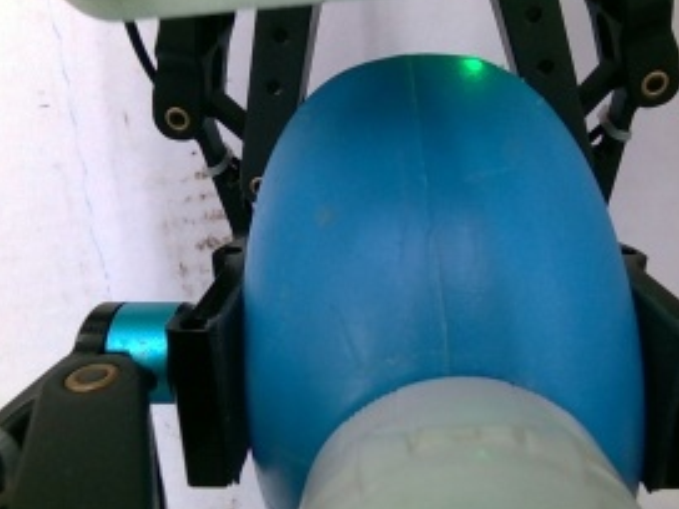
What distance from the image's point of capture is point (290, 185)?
0.086 meters

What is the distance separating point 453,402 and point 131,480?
0.036m

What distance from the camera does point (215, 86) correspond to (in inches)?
4.97

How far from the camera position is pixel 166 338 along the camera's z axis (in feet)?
0.278

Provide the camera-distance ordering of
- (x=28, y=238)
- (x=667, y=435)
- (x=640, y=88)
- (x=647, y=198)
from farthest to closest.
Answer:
(x=28, y=238) > (x=647, y=198) > (x=640, y=88) > (x=667, y=435)

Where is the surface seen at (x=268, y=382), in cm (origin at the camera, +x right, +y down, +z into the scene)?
(-1.0, 1.9, 8.1)

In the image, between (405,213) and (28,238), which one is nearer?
(405,213)

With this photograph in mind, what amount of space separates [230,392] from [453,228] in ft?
0.136

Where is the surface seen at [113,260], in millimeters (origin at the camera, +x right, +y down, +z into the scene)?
(-111, 3, 276)

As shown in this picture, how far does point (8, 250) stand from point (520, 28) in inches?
10.44

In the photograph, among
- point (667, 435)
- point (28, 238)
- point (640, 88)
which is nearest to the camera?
point (667, 435)

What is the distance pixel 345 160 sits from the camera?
0.082m

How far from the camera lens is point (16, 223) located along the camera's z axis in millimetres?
277

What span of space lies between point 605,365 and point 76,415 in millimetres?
71

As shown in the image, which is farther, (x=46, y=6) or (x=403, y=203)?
(x=46, y=6)

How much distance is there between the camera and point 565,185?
8.1cm

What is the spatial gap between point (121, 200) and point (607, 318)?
246 millimetres

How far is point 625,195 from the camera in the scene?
0.844ft

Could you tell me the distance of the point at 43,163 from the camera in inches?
10.73

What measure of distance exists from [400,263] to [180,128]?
0.237ft

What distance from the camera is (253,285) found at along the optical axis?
86 millimetres

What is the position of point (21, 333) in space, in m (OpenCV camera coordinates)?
(-0.160, 0.040, 0.283)
